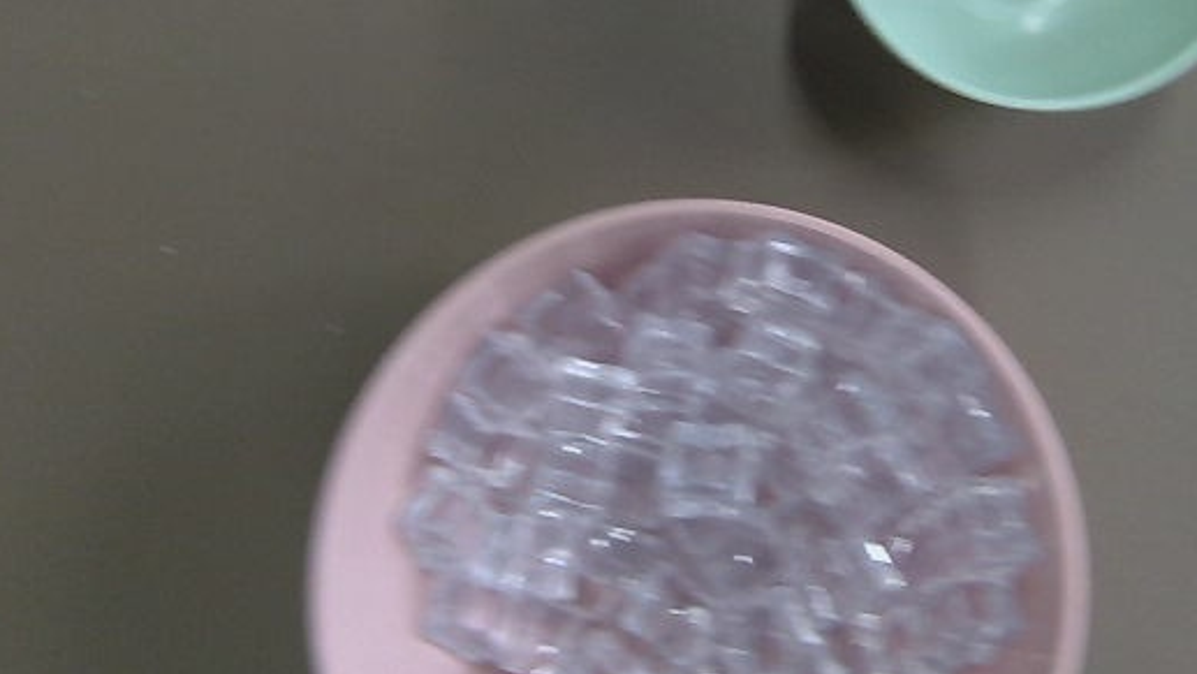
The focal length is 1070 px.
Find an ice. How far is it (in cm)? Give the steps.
Location: (714, 517)
Opposite edges: (417, 486), (1031, 486)
Apparent span = 1031 - 417 = 614 px
Real span ≈ 17.5 cm
Distance from the camera = focal length × real span / apparent span = 1070 × 17.5 / 614 = 30.5 cm
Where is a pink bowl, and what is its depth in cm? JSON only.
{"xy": [357, 557], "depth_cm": 29.6}
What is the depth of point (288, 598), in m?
0.379
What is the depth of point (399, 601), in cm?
30.8
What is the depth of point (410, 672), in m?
0.308
